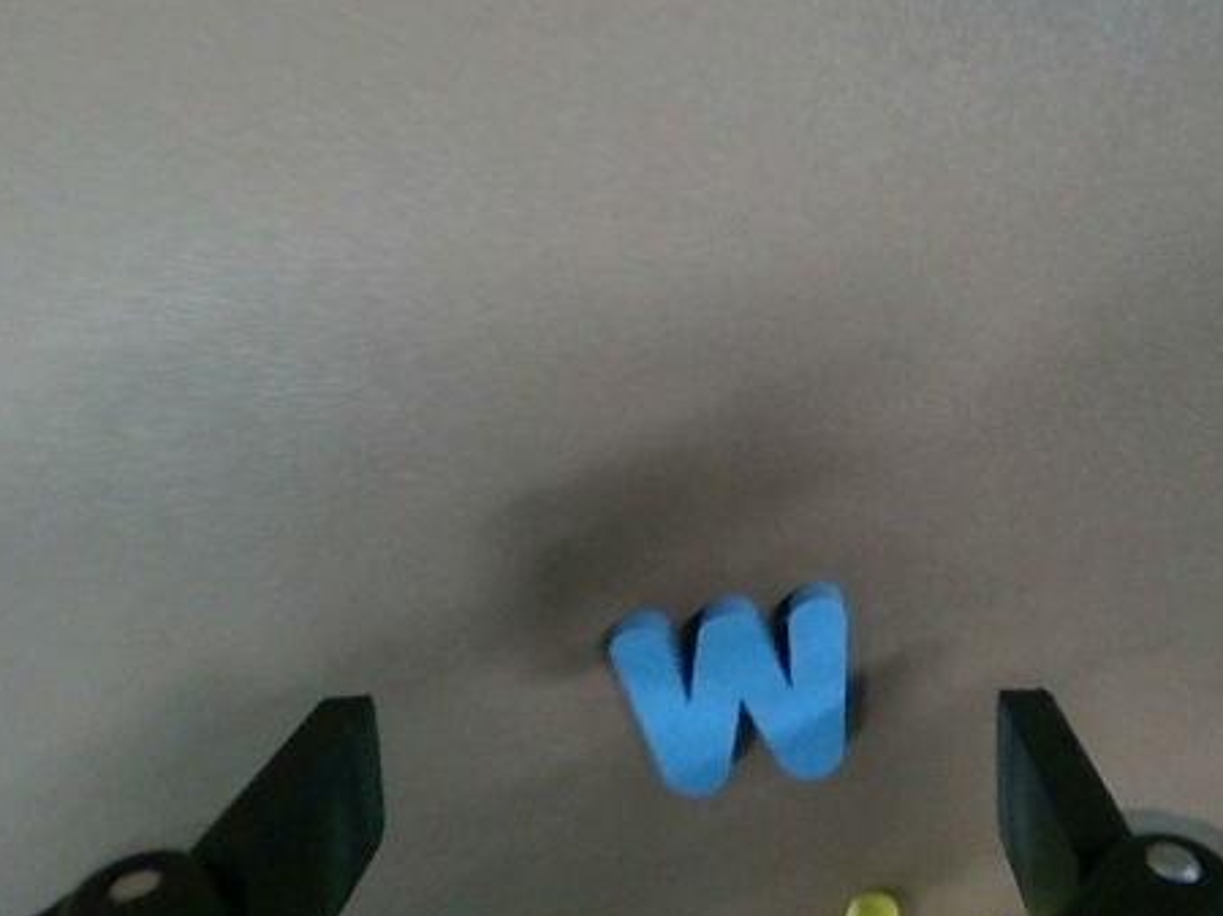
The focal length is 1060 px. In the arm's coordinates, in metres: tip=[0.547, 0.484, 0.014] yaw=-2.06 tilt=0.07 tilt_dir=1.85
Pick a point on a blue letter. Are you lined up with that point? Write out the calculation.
Blue letter: at (797, 708)
Going straight down, the gripper lands at: (697, 667)
Error right in the picture ≈ 0.017 m
Error up in the picture ≈ -0.007 m
Picture right, in the arm's axes = (cos(yaw), sin(yaw)) = (cos(-2.06), sin(-2.06)) = (-0.470, -0.883)
Picture up, in the arm's axes = (-sin(yaw), cos(yaw)) = (0.883, -0.470)
Move = error right × picture right + error up × picture up = 0.017 × (-0.470, -0.883) + (-0.007) × (0.883, -0.470) = (-0.014, -0.012) m
New position = tip + move = (0.547, 0.484) + (-0.014, -0.012) = (0.533, 0.472) m
Distance to move = √((-0.014)² + (-0.012)²) = 0.018 m
Lined up (within 0.02 m)? 0.018 < 0.02, so yes
